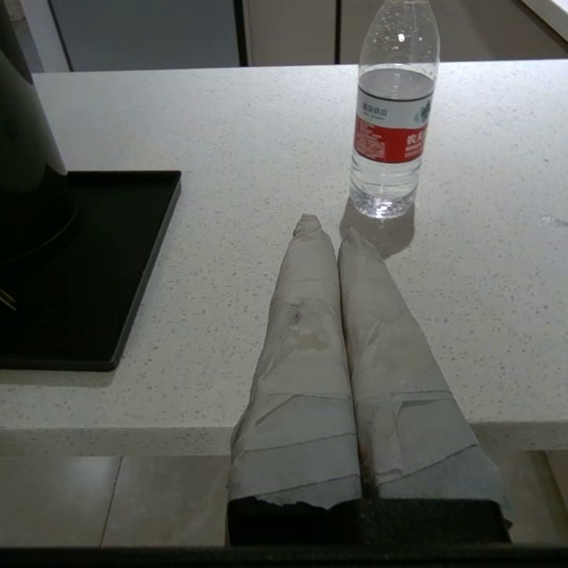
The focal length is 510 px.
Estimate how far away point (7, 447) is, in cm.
33.0
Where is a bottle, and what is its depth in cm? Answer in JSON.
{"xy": [394, 117], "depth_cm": 40.3}
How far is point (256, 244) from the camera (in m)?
0.443
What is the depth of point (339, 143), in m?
0.565
